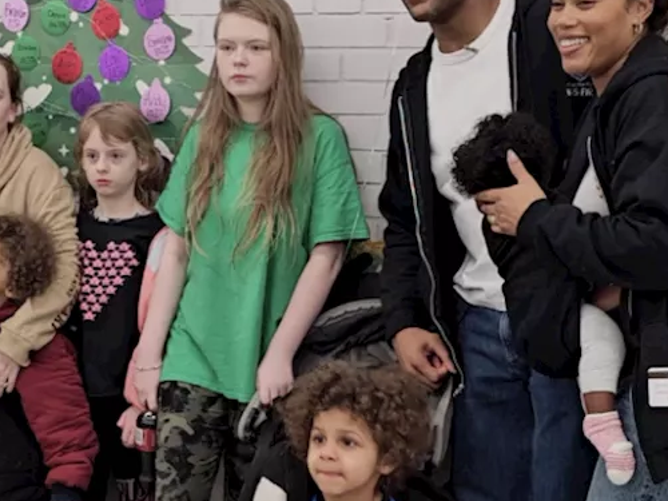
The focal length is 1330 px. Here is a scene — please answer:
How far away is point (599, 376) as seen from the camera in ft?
7.53

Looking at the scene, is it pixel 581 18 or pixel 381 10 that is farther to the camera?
pixel 381 10

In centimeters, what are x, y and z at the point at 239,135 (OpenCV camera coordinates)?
(-22, -27, 308)

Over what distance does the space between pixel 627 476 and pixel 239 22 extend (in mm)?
1369

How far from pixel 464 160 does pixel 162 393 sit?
1064 mm

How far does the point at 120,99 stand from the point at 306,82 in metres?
0.54

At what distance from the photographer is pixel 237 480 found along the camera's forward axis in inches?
124

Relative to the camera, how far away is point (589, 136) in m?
2.34

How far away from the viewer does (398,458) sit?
8.41 feet

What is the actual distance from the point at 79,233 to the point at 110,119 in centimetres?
31

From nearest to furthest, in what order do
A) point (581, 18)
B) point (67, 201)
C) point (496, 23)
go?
point (581, 18)
point (496, 23)
point (67, 201)

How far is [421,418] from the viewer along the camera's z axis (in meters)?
2.60

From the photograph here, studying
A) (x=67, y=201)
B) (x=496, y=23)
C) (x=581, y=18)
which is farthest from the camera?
(x=67, y=201)

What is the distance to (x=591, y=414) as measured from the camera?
7.57 ft

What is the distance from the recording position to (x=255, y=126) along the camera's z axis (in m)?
3.06

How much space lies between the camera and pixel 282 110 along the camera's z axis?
3029mm

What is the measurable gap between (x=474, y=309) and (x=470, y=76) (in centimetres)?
49

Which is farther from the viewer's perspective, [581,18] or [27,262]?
[27,262]

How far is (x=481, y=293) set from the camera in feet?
9.18

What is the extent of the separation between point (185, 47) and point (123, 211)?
458mm

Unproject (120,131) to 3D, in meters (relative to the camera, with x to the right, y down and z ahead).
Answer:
(-0.52, -0.29, 3.22)

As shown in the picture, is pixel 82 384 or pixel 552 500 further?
pixel 82 384

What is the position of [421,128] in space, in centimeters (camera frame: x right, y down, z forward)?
(18, -26, 282)
